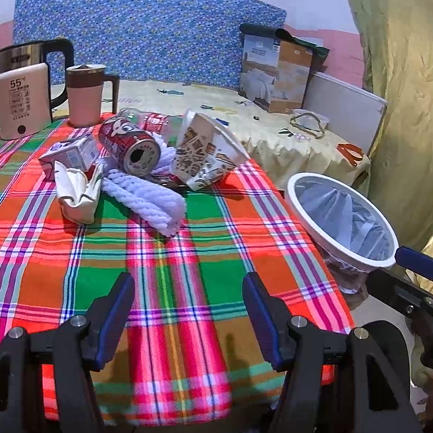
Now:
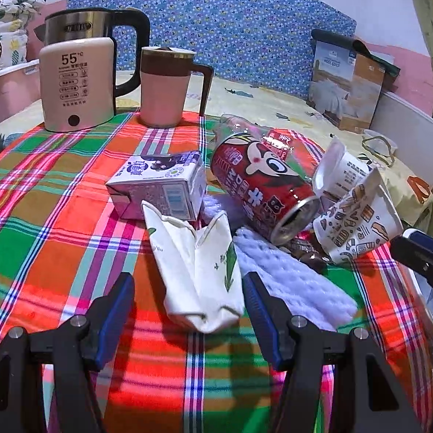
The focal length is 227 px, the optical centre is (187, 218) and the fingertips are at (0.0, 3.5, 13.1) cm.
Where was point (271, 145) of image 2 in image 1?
[150, 122]
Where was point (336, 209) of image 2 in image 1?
[177, 148]
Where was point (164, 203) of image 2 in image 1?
[68, 162]
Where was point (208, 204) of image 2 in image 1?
[98, 162]
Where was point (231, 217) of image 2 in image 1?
[108, 166]
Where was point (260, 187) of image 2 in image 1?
[116, 141]
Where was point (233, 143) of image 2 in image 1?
[107, 122]
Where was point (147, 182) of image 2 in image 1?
[58, 152]
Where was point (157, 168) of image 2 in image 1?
[66, 145]
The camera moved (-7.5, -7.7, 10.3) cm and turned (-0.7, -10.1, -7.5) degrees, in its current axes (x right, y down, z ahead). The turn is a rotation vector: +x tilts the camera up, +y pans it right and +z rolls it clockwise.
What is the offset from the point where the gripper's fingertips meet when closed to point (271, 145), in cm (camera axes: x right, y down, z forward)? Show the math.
Same point in image 1: (150, 122)
Lens distortion: too large to triangulate
Depth by eye ≈ 23.9 cm
Right of the camera ≈ 9.7 cm
Down from the camera ≈ -8.4 cm
Offset = (right, down, depth) - fingertips = (9.7, -8.4, 23.9) - (0.0, 3.5, 13.1) = (9.7, -11.9, 10.8) cm
If I closed now, would that point be between the fingertips? no
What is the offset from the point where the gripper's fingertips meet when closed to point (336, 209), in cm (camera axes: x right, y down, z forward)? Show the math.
Same point in image 1: (177, 148)
Lens distortion: too large to triangulate
Depth by eye ≈ 15.8 cm
Right of the camera ≈ 12.3 cm
Down from the camera ≈ -0.7 cm
Offset = (right, down, depth) - fingertips = (12.3, -0.7, 15.8) - (0.0, 3.5, 13.1) = (12.3, -4.2, 2.7) cm
If I closed now, would that point be between the fingertips? no
